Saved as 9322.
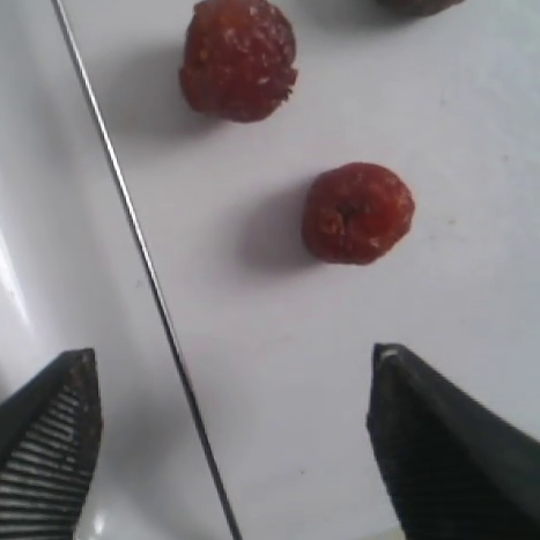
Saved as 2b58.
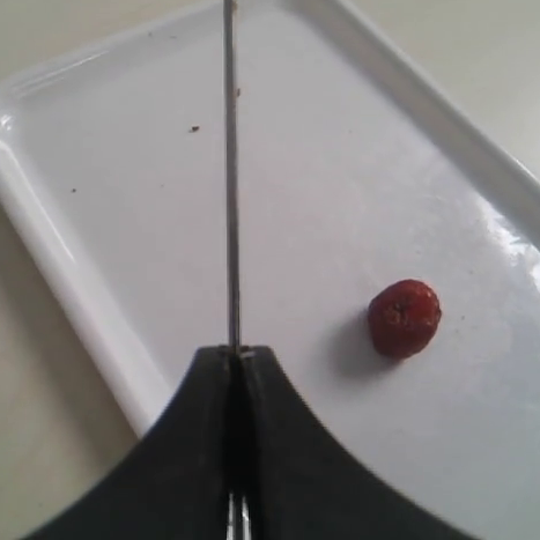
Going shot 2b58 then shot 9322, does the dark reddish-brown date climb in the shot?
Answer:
Yes.
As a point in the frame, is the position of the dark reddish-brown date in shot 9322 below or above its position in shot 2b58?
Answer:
Above.
